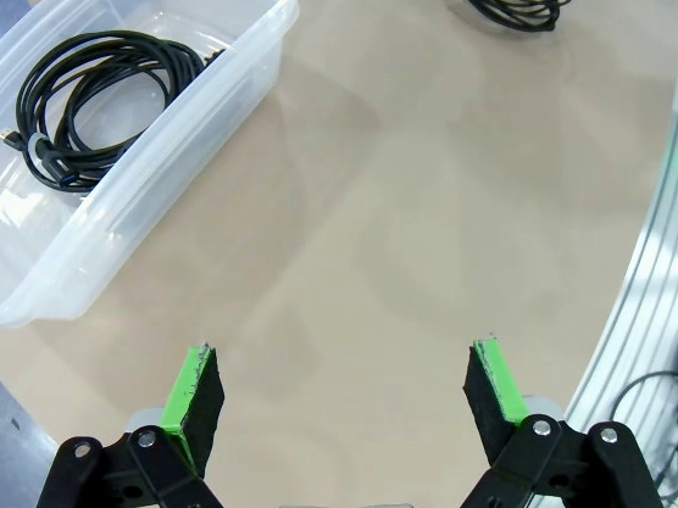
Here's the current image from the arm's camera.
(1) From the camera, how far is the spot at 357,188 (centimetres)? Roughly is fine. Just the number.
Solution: 37
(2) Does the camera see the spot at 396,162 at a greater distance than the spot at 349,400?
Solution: Yes.
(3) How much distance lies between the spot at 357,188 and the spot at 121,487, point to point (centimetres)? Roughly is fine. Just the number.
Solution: 31
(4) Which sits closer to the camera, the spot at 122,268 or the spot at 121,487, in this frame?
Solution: spot at 121,487
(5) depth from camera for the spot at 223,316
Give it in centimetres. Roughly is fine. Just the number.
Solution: 33
